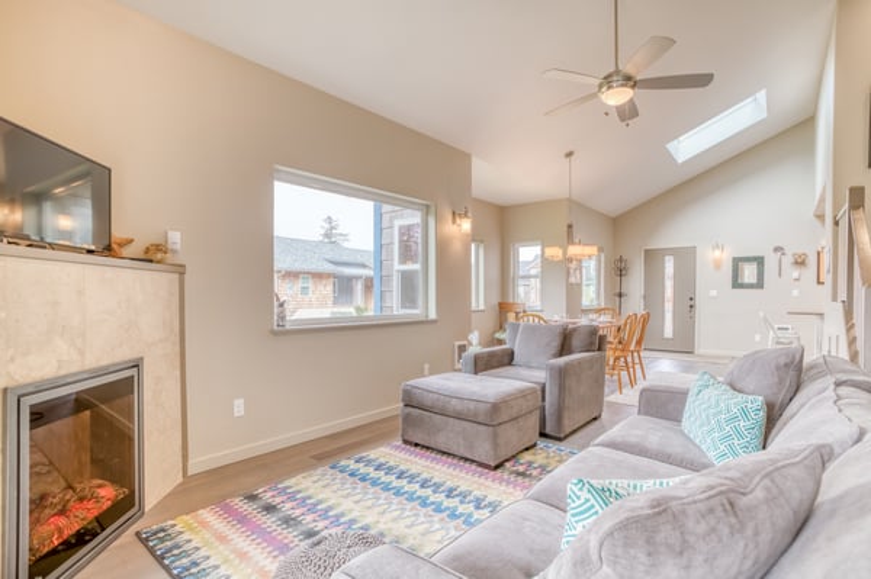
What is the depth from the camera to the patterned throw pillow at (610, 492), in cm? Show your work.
Edges: (560, 548), (684, 476)
True size across the line of sight ≈ 28.2 cm
Size in pixels = √((684 − 560)² + (548 − 476)²) = 143 px
Focal length ≈ 430 px
Distance = focal length × true size / size in pixels = 430 × 28.2 / 143 = 84.8 cm
